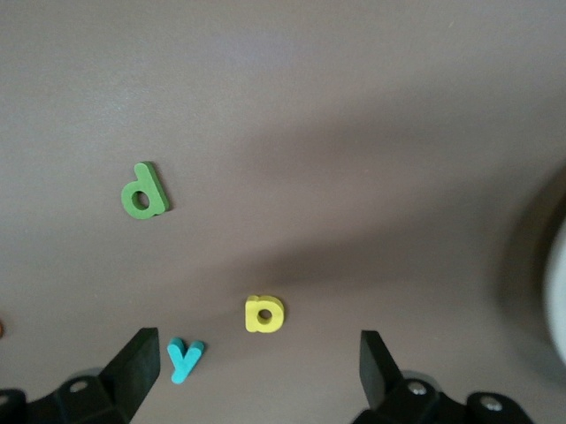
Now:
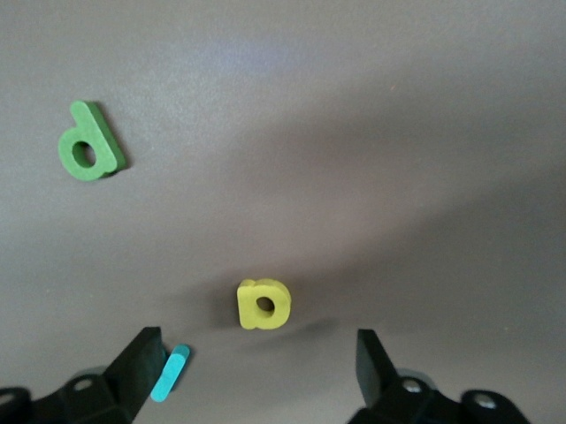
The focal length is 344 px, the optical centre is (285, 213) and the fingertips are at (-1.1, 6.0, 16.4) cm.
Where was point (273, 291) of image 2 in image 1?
[272, 305]
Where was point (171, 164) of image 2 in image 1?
[203, 208]
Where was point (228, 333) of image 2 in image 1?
[236, 332]
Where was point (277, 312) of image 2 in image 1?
[273, 320]
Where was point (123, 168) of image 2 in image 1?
[167, 210]
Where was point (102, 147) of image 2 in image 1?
[155, 196]
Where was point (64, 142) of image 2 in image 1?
[126, 191]
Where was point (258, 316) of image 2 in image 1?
[259, 323]
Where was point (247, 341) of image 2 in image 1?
[250, 339]
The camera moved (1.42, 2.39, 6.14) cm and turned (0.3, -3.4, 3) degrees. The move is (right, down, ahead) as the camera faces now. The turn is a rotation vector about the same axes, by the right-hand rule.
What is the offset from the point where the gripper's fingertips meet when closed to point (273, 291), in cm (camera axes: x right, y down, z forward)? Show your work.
Same point in image 1: (272, 305)
Lens distortion: small
With the camera's turn undone = (272, 305) rotated by (-0.3, 3.4, -3) degrees = (297, 307)
Shift in x = 297 − 273 = 24 px
Pixels from centre = 297 − 285 = 12 px
Depth = (focal length × move right − pixels from centre × move ahead) / shift = (344 × 1.42 − 12 × 6.14) / 24 = (488.48 − 73.68) / 24 = 414.8 / 24 = 17.3 cm
Right of the camera = (x − centre x) × depth / focal length = (273 − 285) × 17.3 / 344 = -0.6 cm
Down from the camera = (y − centre y) × depth / focal length = (291 − 213) × 17.3 / 344 = 3.9 cm
From the fingertips = (right, down, depth) − fingertips = (-0.6, 3.9, 17.3) − (-1.1, 6.0, 16.4) = (0.5, -2.1, 0.9) cm
Between the fingers? no
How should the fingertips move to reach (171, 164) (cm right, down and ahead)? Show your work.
Same point in image 1: (203, 208)
Lens distortion: small
With the camera's turn undone = (203, 208) rotated by (-0.3, 3.4, -3) degrees = (224, 214)
Shift in x = 224 − 171 = 53 px
Pixels from centre = 224 − 285 = -61 px
Depth = (focal length × move right − pixels from centre × move ahead) / shift = (344 × 1.42 − (-61) × 6.14) / 53 = (488.48 − (-374.54)) / 53 = 863.02 / 53 = 16.3 cm
Right of the camera = (x − centre x) × depth / focal length = (171 − 285) × 16.3 / 344 = -5.4 cm
Down from the camera = (y − centre y) × depth / focal length = (164 − 213) × 16.3 / 344 = -2.3 cm
From the fingertips = (right, down, depth) − fingertips = (-5.4, -2.3, 16.3) − (-1.1, 6.0, 16.4) = (-4.3, -8.3, -0.1) cm
Between the fingers? no
